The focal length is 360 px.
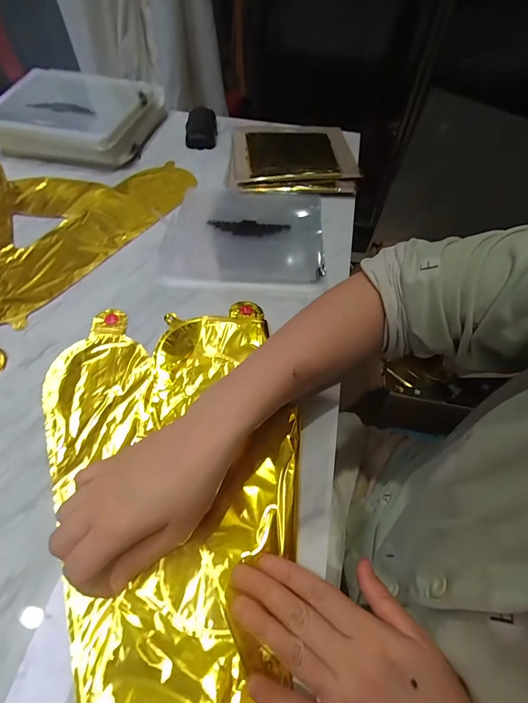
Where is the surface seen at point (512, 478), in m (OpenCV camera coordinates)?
(0.163, 0.083, 0.234)

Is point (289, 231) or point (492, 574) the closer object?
point (492, 574)

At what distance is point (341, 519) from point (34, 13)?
1087 mm

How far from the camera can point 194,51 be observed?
2.627 feet

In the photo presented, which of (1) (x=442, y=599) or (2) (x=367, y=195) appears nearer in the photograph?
(1) (x=442, y=599)

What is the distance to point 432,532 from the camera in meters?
0.287

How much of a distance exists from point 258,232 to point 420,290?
26.6 centimetres

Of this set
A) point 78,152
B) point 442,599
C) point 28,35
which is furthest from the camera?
point 28,35

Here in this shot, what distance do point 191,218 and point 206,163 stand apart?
0.146 metres

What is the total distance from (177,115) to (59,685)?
2.548 ft

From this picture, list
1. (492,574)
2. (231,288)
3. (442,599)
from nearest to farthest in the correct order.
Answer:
(492,574)
(442,599)
(231,288)

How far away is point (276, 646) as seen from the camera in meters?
0.234

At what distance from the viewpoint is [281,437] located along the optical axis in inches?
12.99

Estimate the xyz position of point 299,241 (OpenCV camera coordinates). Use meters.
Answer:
(0.048, -0.149, 0.481)

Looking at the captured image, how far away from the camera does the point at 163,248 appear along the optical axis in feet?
1.560

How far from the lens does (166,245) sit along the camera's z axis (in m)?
0.479

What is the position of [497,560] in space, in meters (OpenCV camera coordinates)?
(0.147, 0.132, 0.224)

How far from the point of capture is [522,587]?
0.205 metres

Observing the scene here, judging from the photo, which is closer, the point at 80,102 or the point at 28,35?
the point at 80,102

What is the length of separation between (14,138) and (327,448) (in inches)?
24.76

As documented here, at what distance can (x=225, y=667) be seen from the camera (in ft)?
0.789

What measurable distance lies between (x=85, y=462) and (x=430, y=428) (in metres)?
0.583

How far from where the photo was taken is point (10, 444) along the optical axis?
0.322 metres
